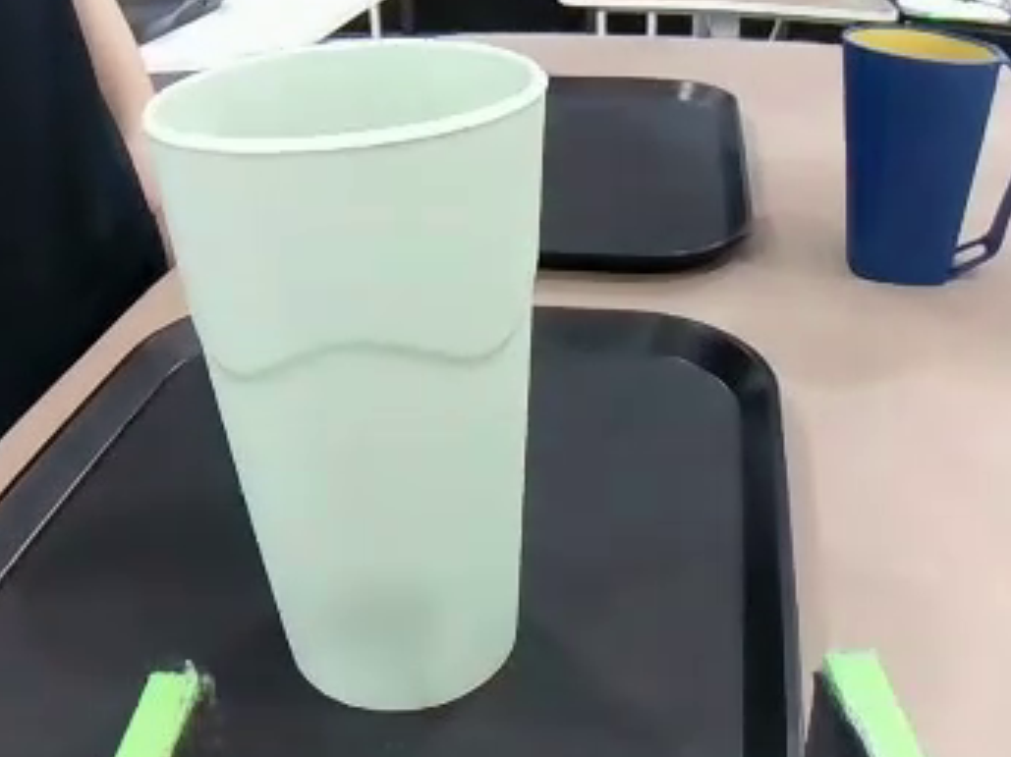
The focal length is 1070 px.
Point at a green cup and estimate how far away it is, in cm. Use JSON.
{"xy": [349, 184], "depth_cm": 18.7}
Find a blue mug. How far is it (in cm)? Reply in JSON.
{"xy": [918, 89], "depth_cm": 44.5}
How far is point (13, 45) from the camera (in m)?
0.46
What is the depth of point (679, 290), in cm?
50.1
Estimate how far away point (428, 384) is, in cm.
21.9
